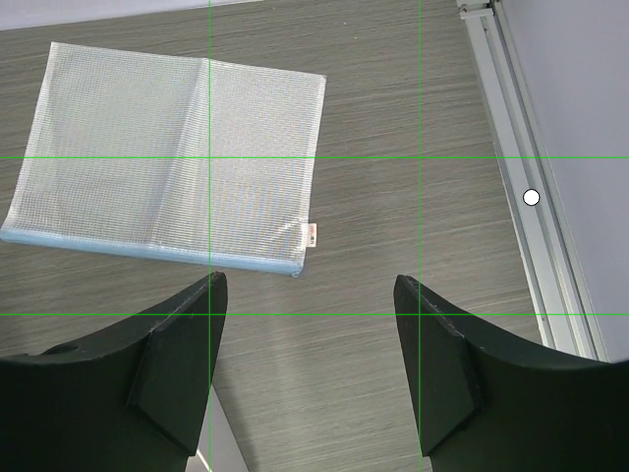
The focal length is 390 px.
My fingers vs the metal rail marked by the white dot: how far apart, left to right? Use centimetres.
Right: 26.1 centimetres.
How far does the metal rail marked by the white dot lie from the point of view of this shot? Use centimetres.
Approximately 46.1 centimetres.
